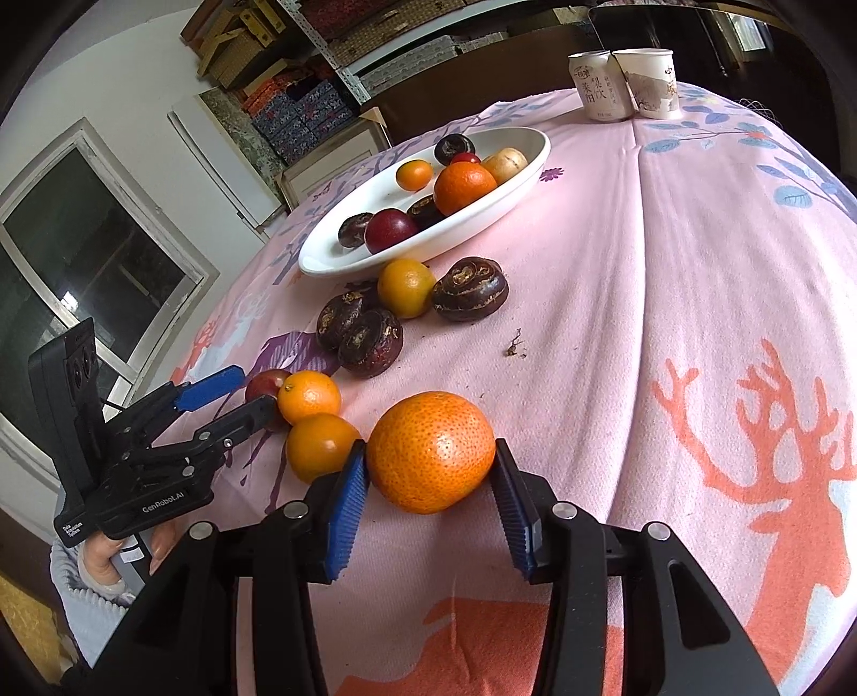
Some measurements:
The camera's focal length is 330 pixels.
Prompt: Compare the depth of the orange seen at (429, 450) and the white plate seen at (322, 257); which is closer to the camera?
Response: The orange

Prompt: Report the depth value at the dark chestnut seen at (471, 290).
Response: 16.5 centimeters

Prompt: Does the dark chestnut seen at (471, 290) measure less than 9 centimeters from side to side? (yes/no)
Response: Yes

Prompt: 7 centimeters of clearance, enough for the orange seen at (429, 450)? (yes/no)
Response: Yes

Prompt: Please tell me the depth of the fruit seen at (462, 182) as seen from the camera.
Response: 19.2 centimeters

